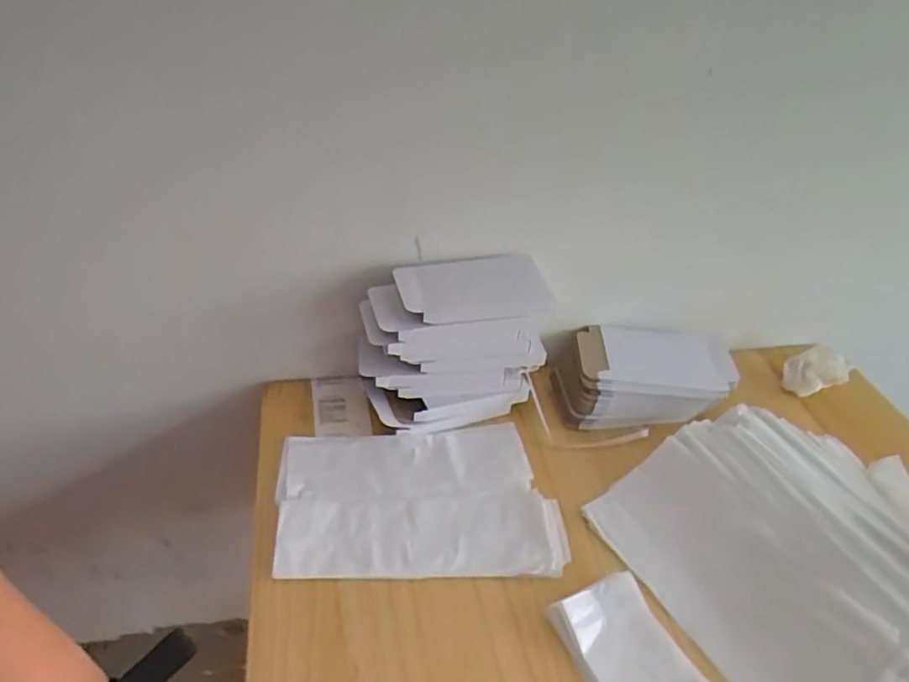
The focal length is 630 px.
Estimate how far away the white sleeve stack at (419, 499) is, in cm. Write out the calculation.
Endpoints: (276, 505), (556, 501)
Real size ≈ 27.8 cm
Apparent size = √((556 − 276)² + (505 − 501)²) = 280 px
Distance = focal length × real size / apparent size = 630 × 27.8 / 280 = 62.5 cm
